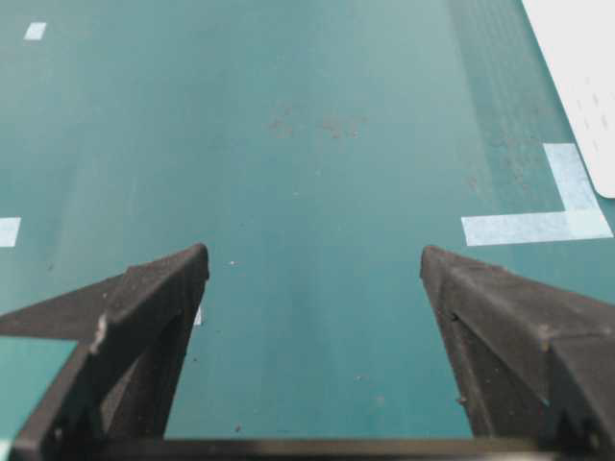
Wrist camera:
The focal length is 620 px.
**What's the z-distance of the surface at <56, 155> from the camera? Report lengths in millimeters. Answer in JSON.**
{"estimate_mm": 340}

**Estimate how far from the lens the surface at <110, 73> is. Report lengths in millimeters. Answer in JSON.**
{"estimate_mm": 381}

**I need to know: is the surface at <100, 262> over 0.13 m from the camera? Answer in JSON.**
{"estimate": true}

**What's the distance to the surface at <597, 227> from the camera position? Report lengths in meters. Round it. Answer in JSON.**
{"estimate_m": 0.31}

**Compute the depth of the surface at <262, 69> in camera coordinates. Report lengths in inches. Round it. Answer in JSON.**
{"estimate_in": 15}

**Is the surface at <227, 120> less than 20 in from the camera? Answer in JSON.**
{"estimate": true}

